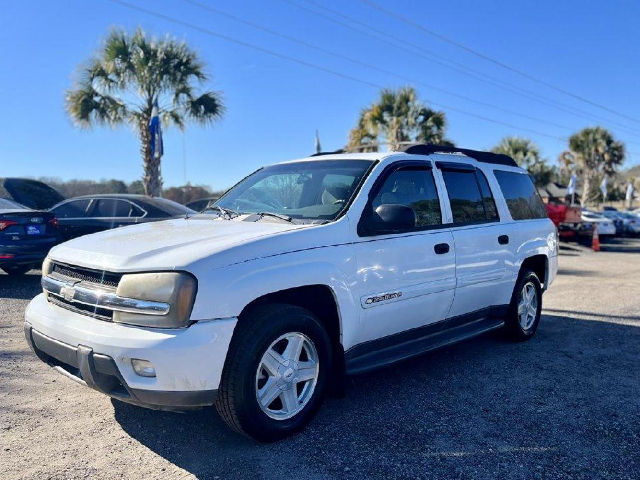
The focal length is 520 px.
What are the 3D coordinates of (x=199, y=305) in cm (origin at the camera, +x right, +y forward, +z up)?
(-66, 284, -36)

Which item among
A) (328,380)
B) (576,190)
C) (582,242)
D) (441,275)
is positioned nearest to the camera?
(328,380)

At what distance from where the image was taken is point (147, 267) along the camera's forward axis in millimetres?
2928

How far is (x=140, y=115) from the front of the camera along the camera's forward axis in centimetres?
1658

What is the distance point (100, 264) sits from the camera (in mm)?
3141

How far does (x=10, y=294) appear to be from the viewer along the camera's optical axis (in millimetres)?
7629

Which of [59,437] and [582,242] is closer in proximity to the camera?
[59,437]

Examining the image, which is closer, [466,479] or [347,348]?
[466,479]

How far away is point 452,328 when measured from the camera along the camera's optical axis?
4.69 meters

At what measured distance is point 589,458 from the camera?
3168 millimetres

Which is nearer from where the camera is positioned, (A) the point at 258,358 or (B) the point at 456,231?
(A) the point at 258,358

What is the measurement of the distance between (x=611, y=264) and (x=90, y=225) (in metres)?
12.9

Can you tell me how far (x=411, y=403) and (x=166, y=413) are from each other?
1.81 meters

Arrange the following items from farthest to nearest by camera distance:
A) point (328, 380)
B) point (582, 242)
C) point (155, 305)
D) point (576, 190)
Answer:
point (576, 190)
point (582, 242)
point (328, 380)
point (155, 305)

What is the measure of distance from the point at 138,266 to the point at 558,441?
2.88 meters

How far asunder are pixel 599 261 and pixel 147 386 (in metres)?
15.1

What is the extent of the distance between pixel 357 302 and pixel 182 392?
4.44 ft

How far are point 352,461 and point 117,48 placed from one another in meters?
15.4

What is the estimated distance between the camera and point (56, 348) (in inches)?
124

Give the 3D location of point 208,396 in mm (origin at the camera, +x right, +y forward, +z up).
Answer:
(-622, 2889, -874)

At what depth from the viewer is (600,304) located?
8003 mm

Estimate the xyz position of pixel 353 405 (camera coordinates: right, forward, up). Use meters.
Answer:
(0.25, 3.89, -1.25)

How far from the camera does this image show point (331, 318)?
3.61 meters
